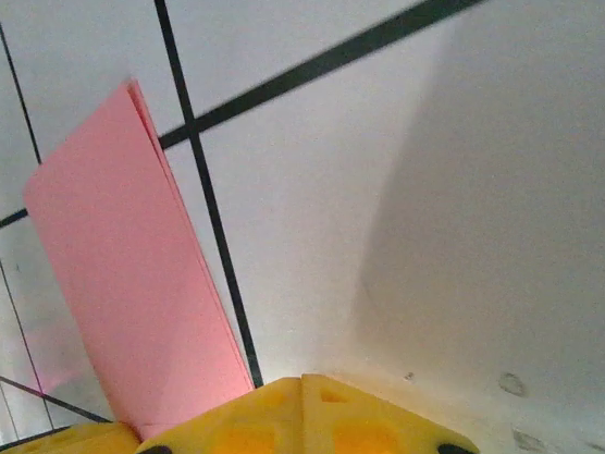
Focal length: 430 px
Input: How much farther away does the paper at pixel x=123, y=270 sit than the surface at x=558, y=426 in centimetres? Round it.
Output: 8 cm
Input: Find the depth of the surface at x=447, y=143. In centimetres, please. Round it.
Output: 7 cm
Input: I'd like to know which is nearer the camera: the surface at x=36, y=185 or the surface at x=414, y=377.
Output: the surface at x=414, y=377
Input: Distance of the paper at pixel x=123, y=270 relative to the surface at x=447, y=143 in centimetres? Round it.
Output: 12 cm
Input: Give me the depth of the surface at x=373, y=135. In centimetres, please. Round it.
Output: 7 cm
